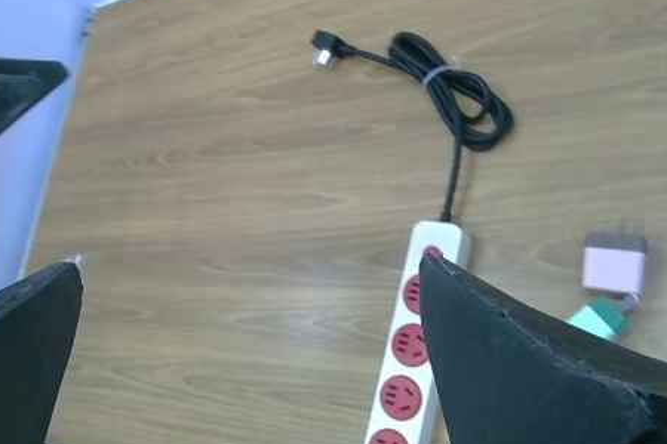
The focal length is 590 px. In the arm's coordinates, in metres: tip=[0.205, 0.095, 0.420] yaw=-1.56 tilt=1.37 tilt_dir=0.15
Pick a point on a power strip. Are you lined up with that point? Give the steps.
Power strip: pixel (405, 407)
Spot straight below the gripper: (552, 409)
Offset right in the image ≈ -0.109 m
Offset up in the image ≈ 0.006 m
Image right, in the arm's axes = (cos(yaw), sin(yaw)) = (cos(-1.56), sin(-1.56)) = (0.011, -1.000)
Image up, in the arm's axes = (-sin(yaw), cos(yaw)) = (1.000, 0.011)
Move = offset right × image right + offset up × image up = -0.109 × (0.011, -1.000) + 0.006 × (1.000, 0.011) = (0.005, 0.109) m
New position = tip + move = (0.205, 0.095) + (0.005, 0.109) = (0.210, 0.204) m
Distance to move = √(0.005² + 0.109²) = 0.109 m
Lined up (within 0.02 m)? 0.109 ≥ 0.02, so no
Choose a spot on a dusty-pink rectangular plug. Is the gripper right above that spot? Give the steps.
Dusty-pink rectangular plug: pixel (615, 255)
Spot straight below the gripper: (552, 409)
Offset right in the image ≈ 0.071 m
Offset up in the image ≈ 0.102 m
Image right, in the arm's axes = (cos(yaw), sin(yaw)) = (cos(-1.56), sin(-1.56)) = (0.011, -1.000)
Image up, in the arm's axes = (-sin(yaw), cos(yaw)) = (1.000, 0.011)
Move = offset right × image right + offset up × image up = 0.071 × (0.011, -1.000) + 0.102 × (1.000, 0.011) = (0.103, -0.070) m
New position = tip + move = (0.205, 0.095) + (0.103, -0.070) = (0.308, 0.025) m
Distance to move = √(0.103² + (-0.070)²) = 0.125 m
Lined up (within 0.02 m)? 0.125 ≥ 0.02, so no
